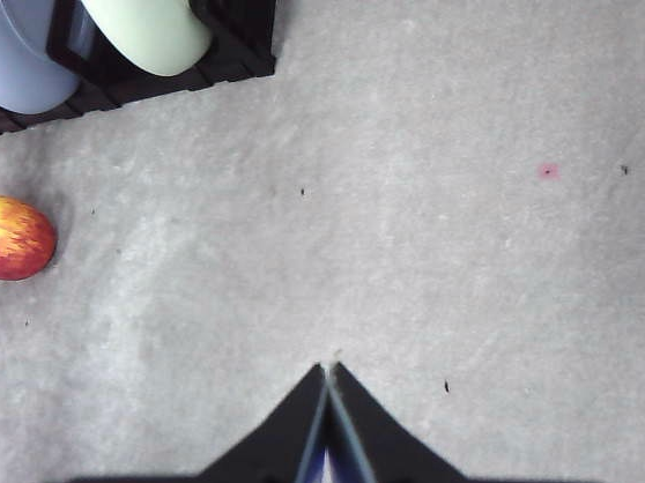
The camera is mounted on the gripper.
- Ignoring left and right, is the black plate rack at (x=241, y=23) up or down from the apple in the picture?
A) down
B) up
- B
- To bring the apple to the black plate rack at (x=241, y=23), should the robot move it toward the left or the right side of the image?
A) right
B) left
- A
